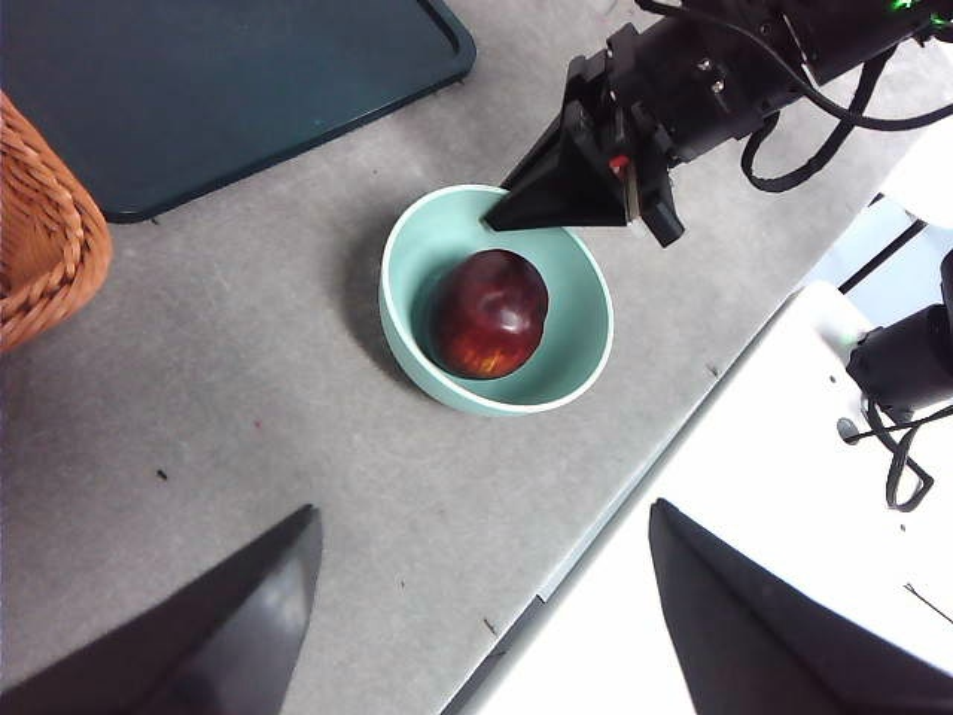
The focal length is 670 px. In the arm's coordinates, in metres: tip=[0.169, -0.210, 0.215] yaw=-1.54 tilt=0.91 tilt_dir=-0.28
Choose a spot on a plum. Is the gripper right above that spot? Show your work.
Plum: at (492, 313)
Spot straight below the gripper: (322, 638)
Offset right in the image ≈ 0.054 m
Offset up in the image ≈ 0.135 m
Image right, in the arm's axes = (cos(yaw), sin(yaw)) = (cos(-1.54), sin(-1.54)) = (0.031, -1.000)
Image up, in the arm's axes = (-sin(yaw), cos(yaw)) = (1.000, 0.031)
Move = offset right × image right + offset up × image up = 0.054 × (0.031, -1.000) + 0.135 × (1.000, 0.031) = (0.137, -0.050) m
Target = tip + move = (0.169, -0.210) + (0.137, -0.050) = (0.306, -0.260) m
Length of the move = √(0.137² + (-0.050)²) = 0.146 m
Lined up (within 0.02 m)? 0.146 ≥ 0.02, so no
